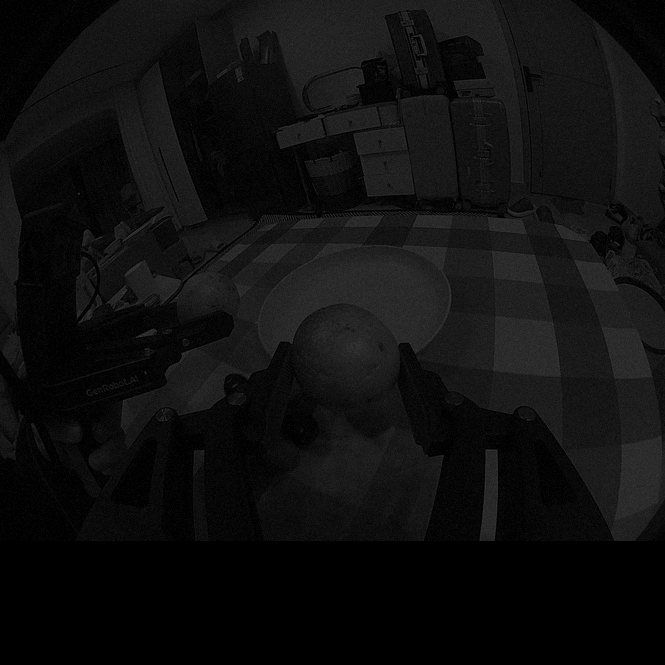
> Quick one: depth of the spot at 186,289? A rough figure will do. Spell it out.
sixteen centimetres
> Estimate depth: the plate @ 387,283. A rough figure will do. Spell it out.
twenty-nine centimetres
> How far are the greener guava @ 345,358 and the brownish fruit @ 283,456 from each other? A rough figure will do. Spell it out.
eleven centimetres
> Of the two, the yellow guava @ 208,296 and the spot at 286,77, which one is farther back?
the spot at 286,77
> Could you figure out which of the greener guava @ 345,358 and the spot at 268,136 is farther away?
the spot at 268,136
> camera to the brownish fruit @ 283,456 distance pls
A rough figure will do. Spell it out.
fourteen centimetres
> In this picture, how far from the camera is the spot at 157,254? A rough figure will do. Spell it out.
one hundred five centimetres
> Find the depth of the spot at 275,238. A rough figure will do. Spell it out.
fifty centimetres
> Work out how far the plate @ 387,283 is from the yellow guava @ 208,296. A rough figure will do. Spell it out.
nineteen centimetres
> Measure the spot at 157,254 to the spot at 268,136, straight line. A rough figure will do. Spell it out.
one hundred nineteen centimetres
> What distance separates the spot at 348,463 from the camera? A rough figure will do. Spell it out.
fourteen centimetres
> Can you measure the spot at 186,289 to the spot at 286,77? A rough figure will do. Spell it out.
two hundred thirty-five centimetres
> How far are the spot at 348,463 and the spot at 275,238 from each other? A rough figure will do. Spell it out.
forty-five centimetres
